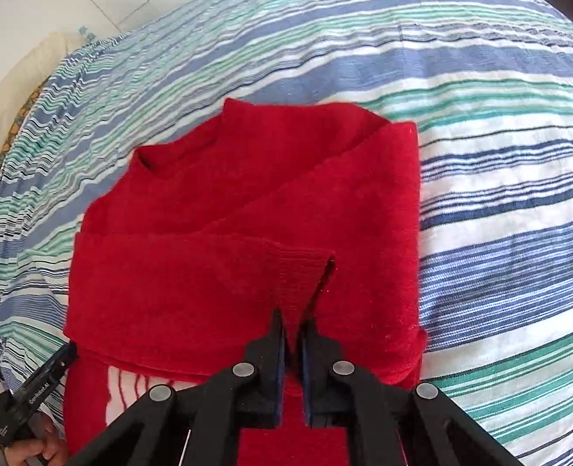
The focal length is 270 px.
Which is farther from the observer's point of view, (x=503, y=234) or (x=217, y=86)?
(x=217, y=86)

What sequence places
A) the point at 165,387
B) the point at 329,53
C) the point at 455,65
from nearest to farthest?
the point at 165,387 < the point at 455,65 < the point at 329,53

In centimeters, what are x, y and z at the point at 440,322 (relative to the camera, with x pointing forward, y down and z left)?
(11.5, 4.5, -7.8)

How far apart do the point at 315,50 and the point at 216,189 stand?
0.191 metres

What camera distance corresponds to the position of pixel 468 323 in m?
0.109

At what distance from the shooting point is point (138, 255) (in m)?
0.202

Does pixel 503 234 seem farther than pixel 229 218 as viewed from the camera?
No

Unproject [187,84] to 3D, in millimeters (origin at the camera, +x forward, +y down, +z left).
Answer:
(329, -217, 144)

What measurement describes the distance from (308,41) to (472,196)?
0.253 meters

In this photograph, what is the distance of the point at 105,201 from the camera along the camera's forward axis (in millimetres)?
281

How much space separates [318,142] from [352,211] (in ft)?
0.201

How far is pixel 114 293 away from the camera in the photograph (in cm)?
19.9

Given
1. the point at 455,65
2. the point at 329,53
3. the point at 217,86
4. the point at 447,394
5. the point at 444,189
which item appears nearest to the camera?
the point at 447,394

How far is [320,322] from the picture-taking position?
5.03 inches

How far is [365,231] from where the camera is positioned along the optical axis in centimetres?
13.7

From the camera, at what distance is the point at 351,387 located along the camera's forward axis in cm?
6.7

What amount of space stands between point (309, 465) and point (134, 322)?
0.162m

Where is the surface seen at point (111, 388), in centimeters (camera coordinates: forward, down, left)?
(17.2, 13.6, 15.8)

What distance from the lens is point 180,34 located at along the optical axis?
1.830 ft

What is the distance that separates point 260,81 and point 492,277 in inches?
10.52

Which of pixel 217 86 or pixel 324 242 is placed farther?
pixel 217 86

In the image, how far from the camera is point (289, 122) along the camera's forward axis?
192 mm

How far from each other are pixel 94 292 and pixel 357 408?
0.260 metres
